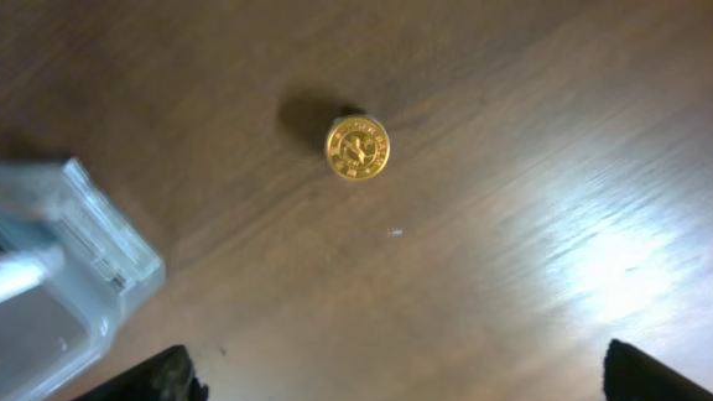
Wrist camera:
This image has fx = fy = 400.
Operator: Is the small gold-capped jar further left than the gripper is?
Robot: yes
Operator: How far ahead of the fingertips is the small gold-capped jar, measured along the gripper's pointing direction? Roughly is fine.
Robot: around 0.17m
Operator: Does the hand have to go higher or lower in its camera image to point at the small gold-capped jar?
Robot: up
